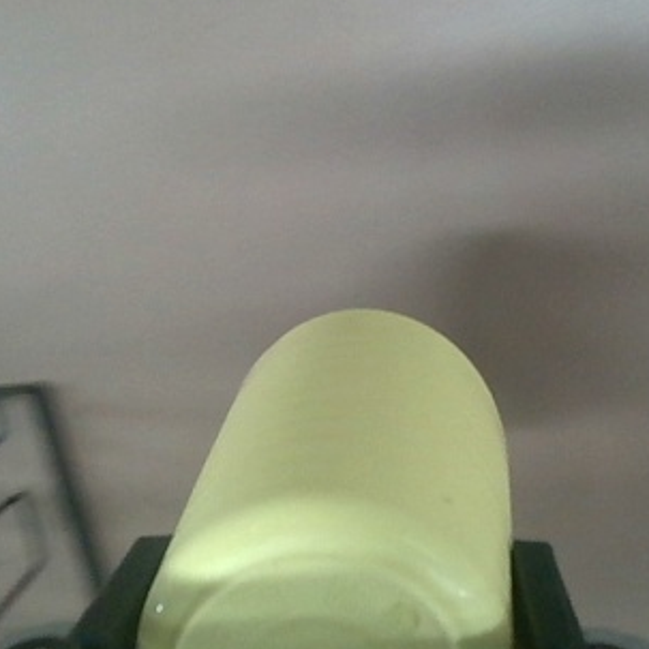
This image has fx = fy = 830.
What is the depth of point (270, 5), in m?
0.326
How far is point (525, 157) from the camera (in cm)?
32.2
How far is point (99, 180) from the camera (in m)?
0.362
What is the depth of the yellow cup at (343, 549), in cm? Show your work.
True span ≈ 5.3 cm
Opposite edges: (170, 549), (506, 549)
Span in pixels = 506 - 170 = 336 px
Depth = focal length × true span / span in pixels = 830 × 5.3 / 336 = 13.1 cm
